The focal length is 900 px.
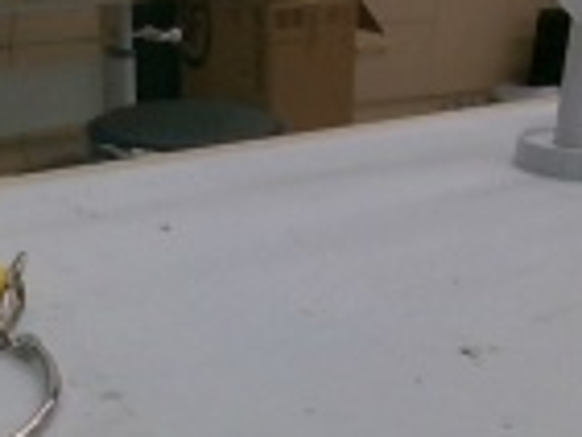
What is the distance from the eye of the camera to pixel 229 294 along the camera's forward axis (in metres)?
0.329

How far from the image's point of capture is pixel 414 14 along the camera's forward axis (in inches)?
125.14

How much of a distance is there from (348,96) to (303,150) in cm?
216.0

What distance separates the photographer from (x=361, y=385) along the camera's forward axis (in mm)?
271

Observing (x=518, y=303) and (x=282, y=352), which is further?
(x=518, y=303)

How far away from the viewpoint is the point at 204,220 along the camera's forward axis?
0.406 metres

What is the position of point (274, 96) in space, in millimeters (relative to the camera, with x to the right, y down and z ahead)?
(-48, -327, 2466)

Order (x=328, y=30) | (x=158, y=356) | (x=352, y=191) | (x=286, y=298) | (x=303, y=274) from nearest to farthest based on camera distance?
(x=158, y=356) → (x=286, y=298) → (x=303, y=274) → (x=352, y=191) → (x=328, y=30)

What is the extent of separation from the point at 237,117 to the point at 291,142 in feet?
2.954

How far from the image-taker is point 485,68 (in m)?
3.434

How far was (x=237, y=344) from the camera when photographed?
293 mm

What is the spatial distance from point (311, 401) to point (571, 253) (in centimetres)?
17.2

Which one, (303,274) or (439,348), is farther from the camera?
(303,274)

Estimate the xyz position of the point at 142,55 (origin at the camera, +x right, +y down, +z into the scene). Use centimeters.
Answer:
(-40.1, -43.4, 242.6)

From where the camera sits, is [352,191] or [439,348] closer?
[439,348]

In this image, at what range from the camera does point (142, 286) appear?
33.4cm

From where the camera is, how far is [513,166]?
1.658 ft

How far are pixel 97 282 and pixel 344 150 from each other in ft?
0.741

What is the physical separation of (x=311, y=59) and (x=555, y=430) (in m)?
2.321

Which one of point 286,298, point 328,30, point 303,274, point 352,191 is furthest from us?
point 328,30

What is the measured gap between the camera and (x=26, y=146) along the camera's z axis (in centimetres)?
222.1

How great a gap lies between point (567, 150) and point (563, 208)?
57mm

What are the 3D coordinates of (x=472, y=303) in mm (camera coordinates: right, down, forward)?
(66, 31, 332)
